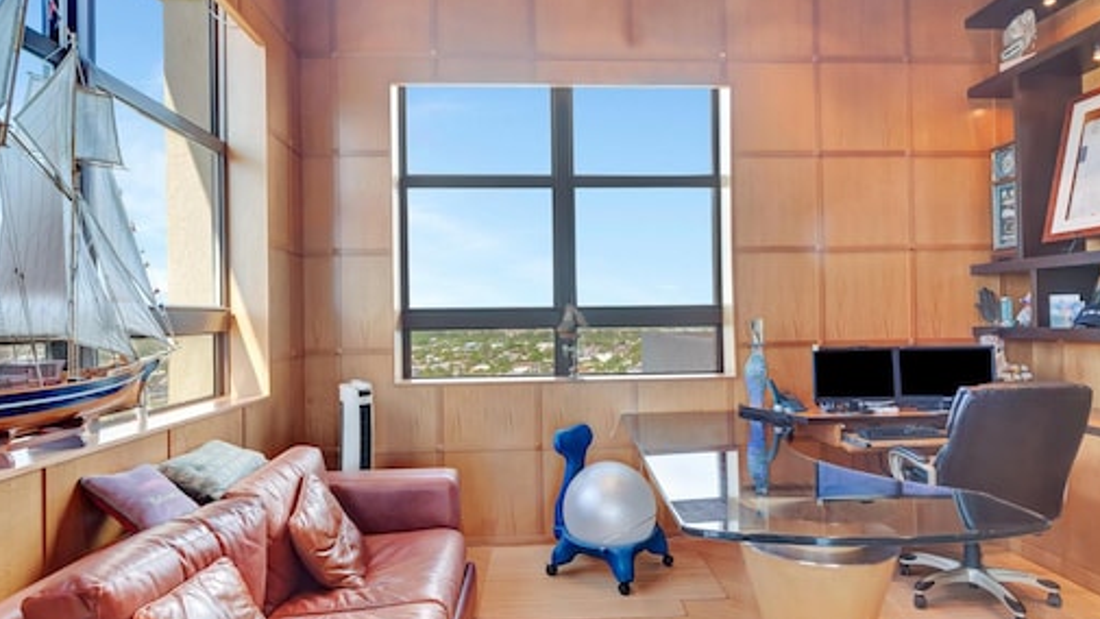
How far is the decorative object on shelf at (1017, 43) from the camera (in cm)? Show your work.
Opposite edges: (1034, 10), (1000, 69)
True span ≈ 41.3 cm
Span in the image = sqrt((1034 - 1000)^2 + (69 - 10)^2) = 68 px
Focal length ≈ 620 px
Distance = focal length * true span / span in the image = 620 * 41.3 / 68 = 376.6 cm
